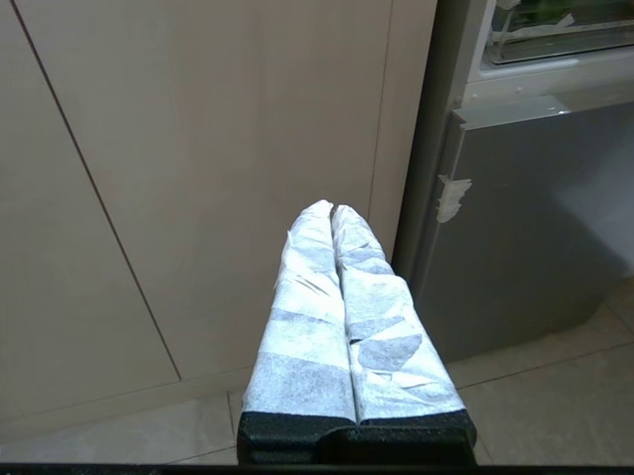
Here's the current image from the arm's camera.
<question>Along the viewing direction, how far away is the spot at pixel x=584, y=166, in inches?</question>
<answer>31 inches.</answer>
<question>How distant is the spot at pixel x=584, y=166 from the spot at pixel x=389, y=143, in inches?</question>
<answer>14 inches.</answer>
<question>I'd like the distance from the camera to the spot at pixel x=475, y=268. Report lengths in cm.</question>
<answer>92 centimeters.</answer>
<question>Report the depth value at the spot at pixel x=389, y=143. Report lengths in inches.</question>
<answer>29 inches.</answer>
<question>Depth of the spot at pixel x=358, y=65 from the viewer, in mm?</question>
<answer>616 millimeters.</answer>
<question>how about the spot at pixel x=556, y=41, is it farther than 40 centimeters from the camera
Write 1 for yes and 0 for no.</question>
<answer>1</answer>
